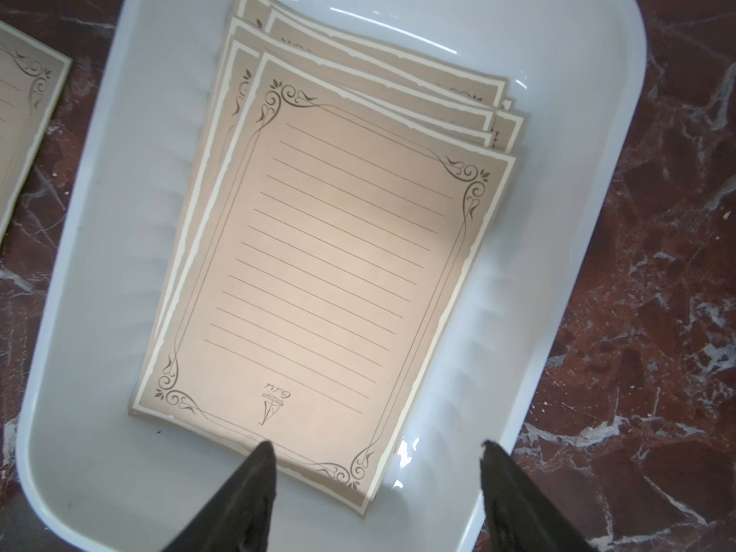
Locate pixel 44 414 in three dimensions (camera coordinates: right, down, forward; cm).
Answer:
(-17.6, 7.0, 17.3)

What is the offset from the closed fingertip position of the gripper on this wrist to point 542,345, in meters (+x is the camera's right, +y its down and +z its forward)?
(0.091, -0.016, 0.069)

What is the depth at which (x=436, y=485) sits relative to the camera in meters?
0.219

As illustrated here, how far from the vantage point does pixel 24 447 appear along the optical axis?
0.171 m

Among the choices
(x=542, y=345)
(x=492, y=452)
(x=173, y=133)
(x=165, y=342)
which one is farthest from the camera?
(x=165, y=342)

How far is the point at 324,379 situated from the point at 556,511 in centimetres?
17.9

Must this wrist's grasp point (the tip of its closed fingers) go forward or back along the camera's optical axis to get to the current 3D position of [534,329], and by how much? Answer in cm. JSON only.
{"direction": "forward", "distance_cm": 8.1}

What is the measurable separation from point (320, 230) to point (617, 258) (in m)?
0.213

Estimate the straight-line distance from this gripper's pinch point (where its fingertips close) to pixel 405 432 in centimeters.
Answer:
14.4

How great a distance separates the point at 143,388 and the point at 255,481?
19.8 centimetres

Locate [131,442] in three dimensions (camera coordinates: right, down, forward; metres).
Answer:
(-0.163, 0.108, 0.219)

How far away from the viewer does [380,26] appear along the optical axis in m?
0.205

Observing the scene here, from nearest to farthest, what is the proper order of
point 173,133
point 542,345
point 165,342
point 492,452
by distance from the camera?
1. point 492,452
2. point 542,345
3. point 173,133
4. point 165,342

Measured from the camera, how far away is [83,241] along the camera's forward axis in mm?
169

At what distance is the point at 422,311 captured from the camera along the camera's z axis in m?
0.220

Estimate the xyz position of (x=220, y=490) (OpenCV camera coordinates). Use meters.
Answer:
(-0.035, 0.048, 0.074)

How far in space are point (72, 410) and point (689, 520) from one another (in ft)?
1.396

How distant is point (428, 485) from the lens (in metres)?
0.222

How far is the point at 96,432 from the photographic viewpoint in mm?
197

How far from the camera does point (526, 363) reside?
0.545 ft

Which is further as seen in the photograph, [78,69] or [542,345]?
[78,69]

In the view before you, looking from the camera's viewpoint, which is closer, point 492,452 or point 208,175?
point 492,452

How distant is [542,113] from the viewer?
0.202 meters

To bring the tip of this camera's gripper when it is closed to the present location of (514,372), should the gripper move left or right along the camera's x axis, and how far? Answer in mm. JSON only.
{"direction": "right", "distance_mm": 81}

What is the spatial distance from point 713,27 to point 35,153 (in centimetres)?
48.8

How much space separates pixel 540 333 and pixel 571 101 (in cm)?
13.4

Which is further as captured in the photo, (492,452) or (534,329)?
(534,329)
